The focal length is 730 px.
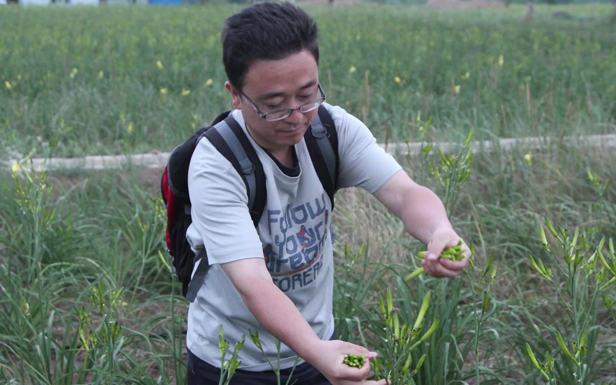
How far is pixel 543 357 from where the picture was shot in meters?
2.41

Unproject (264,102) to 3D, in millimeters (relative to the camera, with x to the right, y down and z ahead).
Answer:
(-95, -197, 1604)

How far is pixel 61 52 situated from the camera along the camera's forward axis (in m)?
8.24

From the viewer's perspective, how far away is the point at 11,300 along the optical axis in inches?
98.0

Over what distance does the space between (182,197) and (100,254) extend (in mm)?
1688

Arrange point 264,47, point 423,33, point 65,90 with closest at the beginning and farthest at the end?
point 264,47
point 65,90
point 423,33

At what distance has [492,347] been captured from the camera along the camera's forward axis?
2.61 m

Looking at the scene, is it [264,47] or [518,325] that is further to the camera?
[518,325]

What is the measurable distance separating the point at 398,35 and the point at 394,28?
5.62 ft

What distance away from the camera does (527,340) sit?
2.57m

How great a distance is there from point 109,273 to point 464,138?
1.99 meters

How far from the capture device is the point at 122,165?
169 inches

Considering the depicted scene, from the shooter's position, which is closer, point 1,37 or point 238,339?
point 238,339

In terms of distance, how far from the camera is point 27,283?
3244 millimetres

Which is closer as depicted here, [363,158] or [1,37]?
[363,158]

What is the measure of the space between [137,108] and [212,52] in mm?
3025

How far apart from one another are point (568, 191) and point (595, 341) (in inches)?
59.9

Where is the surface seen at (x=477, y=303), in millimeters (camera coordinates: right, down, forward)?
(707, 462, 3047)

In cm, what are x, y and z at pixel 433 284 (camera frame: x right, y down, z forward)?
(51, 37, 294)

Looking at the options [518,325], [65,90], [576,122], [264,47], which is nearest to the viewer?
[264,47]

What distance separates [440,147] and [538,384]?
2.09 m

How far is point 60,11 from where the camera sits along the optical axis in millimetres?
19844

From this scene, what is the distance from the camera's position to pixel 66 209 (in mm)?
3723
